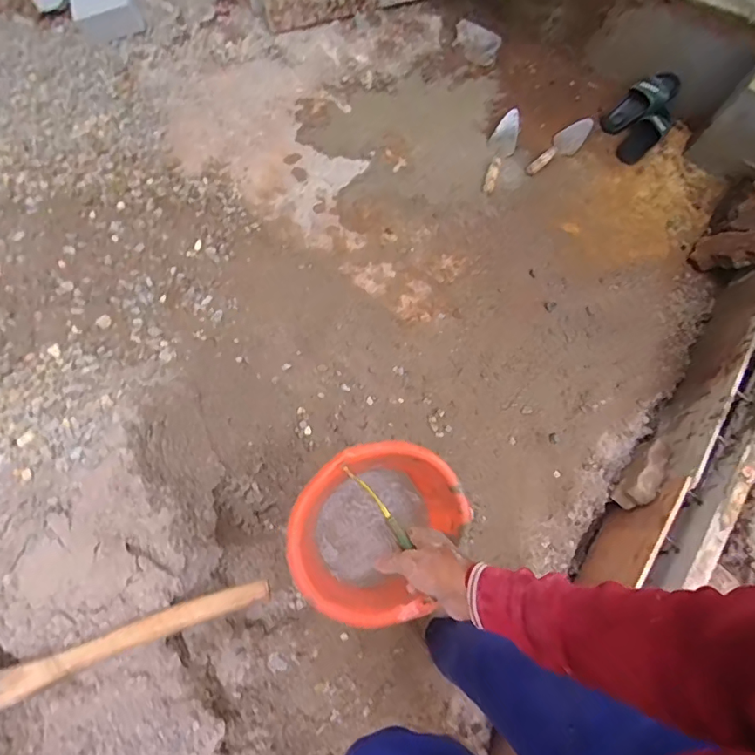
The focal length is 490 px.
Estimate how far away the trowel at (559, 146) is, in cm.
165.9
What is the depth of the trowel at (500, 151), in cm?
163.5
